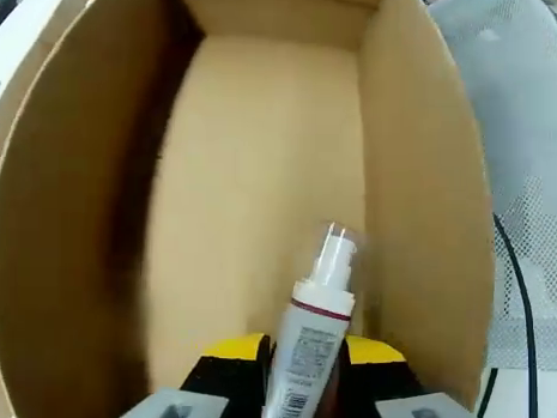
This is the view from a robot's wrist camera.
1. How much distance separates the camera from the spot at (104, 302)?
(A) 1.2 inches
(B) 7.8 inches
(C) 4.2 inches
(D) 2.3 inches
C
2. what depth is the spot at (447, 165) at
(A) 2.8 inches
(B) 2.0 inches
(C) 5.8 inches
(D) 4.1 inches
A
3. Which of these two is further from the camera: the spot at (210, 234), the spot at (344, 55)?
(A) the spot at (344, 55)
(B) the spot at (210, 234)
A
